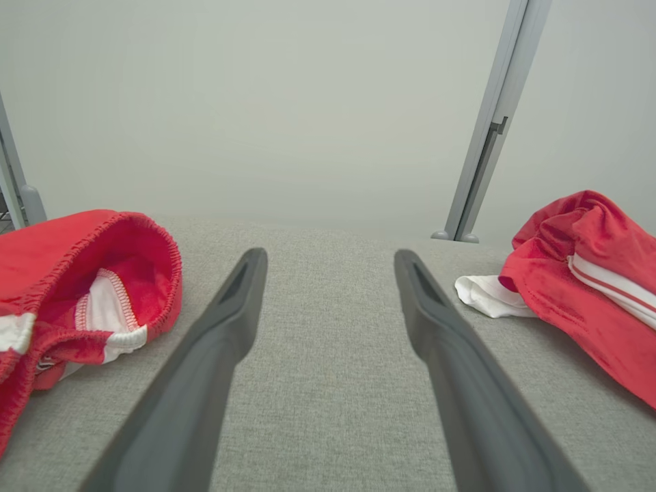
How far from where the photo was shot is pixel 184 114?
2.259ft

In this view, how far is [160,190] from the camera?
0.78 meters

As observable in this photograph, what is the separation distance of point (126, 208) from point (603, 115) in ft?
3.45

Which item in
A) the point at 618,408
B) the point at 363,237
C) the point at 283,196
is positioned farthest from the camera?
the point at 283,196

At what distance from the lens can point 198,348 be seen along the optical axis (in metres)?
0.07

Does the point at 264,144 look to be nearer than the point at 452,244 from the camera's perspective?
No

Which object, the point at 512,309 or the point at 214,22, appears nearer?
the point at 512,309

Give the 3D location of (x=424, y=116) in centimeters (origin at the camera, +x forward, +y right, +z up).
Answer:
(66.0, 19.1, 25.8)

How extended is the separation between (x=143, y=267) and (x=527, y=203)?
753 millimetres

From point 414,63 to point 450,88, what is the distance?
0.281 ft

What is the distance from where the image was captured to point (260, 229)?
43.7 centimetres

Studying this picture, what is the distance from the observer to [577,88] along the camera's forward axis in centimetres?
61.0

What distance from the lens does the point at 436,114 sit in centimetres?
65.6

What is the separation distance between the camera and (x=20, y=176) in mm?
783

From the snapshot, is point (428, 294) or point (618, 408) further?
point (618, 408)

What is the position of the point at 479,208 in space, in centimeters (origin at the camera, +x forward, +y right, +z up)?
(74.9, 34.1, 8.4)

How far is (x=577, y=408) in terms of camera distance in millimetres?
234

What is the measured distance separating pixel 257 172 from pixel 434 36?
437mm

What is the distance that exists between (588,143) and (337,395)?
74.4cm

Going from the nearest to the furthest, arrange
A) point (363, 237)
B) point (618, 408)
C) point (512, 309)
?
point (618, 408) → point (512, 309) → point (363, 237)

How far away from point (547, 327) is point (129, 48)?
31.60 inches

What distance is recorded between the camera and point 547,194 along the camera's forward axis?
714mm

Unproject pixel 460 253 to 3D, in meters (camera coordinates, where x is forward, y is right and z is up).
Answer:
(0.420, 0.167, -0.009)
